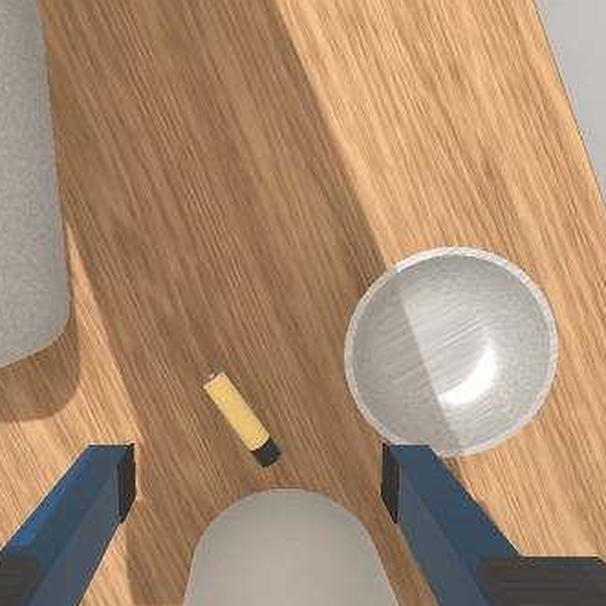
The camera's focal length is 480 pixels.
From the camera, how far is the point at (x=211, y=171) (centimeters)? 19.7
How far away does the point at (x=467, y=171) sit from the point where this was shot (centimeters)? 20.8
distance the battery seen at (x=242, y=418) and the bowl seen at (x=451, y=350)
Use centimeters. 9.2
